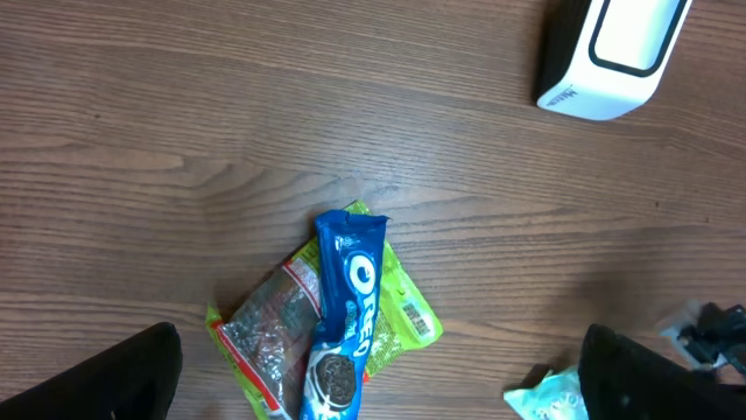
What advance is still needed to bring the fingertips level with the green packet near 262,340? 148 millimetres
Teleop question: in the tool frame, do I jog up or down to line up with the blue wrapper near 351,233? down
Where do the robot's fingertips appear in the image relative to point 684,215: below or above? below
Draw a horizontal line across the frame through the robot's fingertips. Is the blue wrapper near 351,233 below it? no
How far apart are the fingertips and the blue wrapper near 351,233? 193 millimetres
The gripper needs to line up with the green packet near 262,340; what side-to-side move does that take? 87 millimetres left
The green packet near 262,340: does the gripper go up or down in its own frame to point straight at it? down
